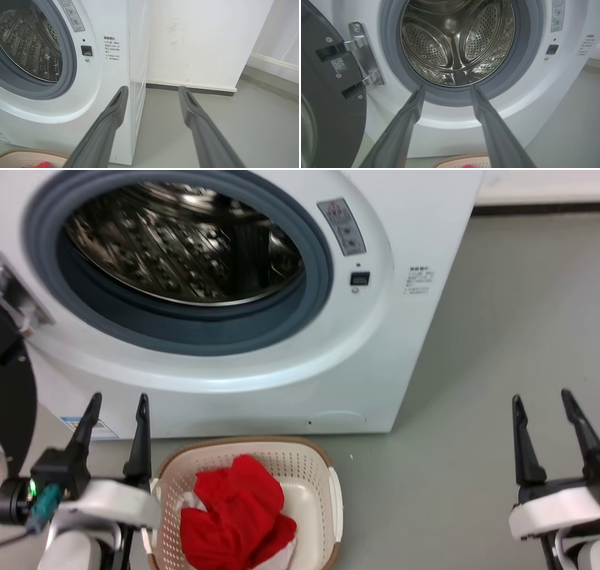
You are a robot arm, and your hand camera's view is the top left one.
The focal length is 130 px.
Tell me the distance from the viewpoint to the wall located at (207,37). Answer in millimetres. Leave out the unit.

789

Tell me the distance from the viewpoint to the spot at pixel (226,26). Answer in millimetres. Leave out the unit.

748

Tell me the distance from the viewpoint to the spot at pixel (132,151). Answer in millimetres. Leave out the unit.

495

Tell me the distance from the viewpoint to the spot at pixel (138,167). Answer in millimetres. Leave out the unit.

529

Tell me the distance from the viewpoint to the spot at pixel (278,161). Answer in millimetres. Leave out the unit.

556

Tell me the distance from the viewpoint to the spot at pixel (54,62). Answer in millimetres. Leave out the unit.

647

